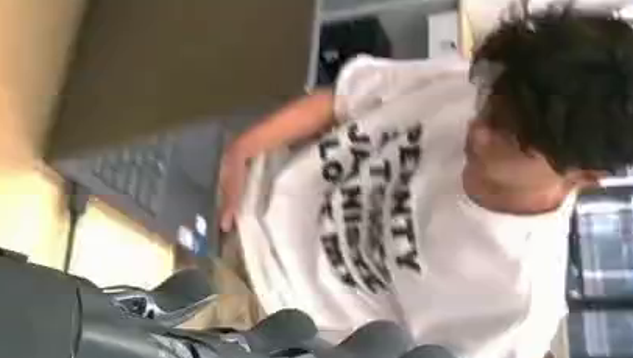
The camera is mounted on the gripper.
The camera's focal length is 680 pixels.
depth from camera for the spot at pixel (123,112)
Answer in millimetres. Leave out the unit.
476
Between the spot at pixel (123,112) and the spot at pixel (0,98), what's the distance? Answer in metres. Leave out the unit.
0.10
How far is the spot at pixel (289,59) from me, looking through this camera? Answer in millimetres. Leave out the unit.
400
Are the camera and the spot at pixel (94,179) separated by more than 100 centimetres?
No.
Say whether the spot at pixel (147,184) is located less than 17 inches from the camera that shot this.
No.
